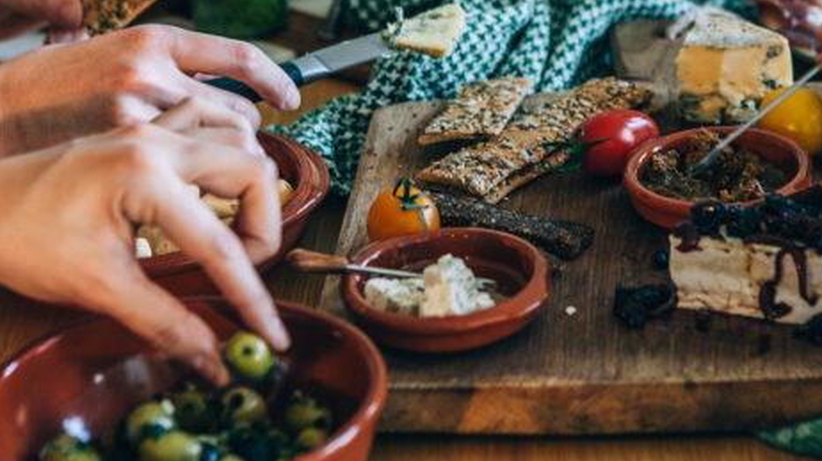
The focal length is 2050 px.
- Range to the seeded cracker seen at (531, 141)? Use a full sentence.
- Judging by eye, the seeded cracker seen at (531, 141) is 117.8 centimetres from the camera.
- how far away is the green checkered napkin seen at (504, 16) from the camera in this shot
Use a full sentence.
- The distance between the lens and the green checkered napkin seen at (504, 16) is 131.2 centimetres.
- How far into the scene is the surface at (572, 381), counting from the camera? Use a full sentence.
- The scene depth at the surface at (572, 381) is 99.7 centimetres.
- If I'm looking through this camera, how far away is the surface at (34, 388)? Use a full sentence.
- The distance from the camera to the surface at (34, 388) comes out to 94.2 centimetres.
- Please determine whether the surface at (43, 168) is closer to the camera than the surface at (57, 109).
- yes
- So how far is the surface at (572, 381) from the green checkered napkin seen at (504, 16)? Use a full sentence.
- As the crow flies, the surface at (572, 381) to the green checkered napkin seen at (504, 16) is 37.3 centimetres.
